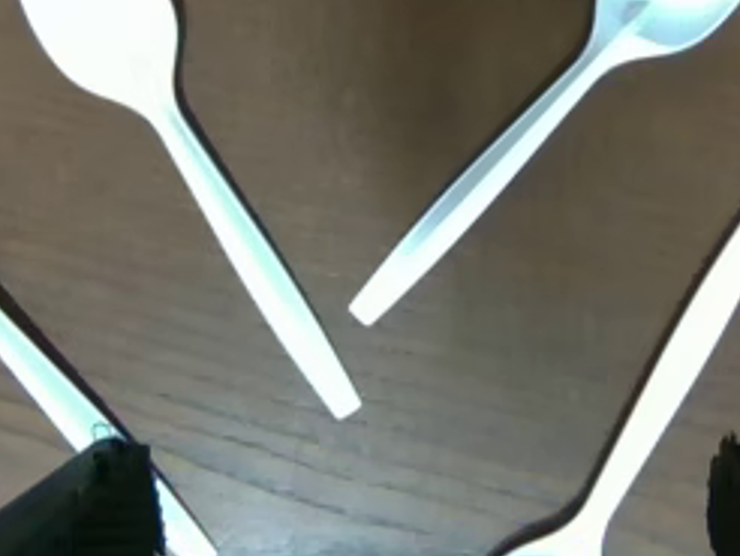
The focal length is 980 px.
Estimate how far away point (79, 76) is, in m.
0.276
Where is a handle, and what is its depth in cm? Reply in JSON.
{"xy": [245, 241], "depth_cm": 27.8}
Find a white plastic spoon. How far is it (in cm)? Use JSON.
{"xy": [97, 7], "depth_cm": 27.5}
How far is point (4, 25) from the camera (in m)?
0.286
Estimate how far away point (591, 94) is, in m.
0.286
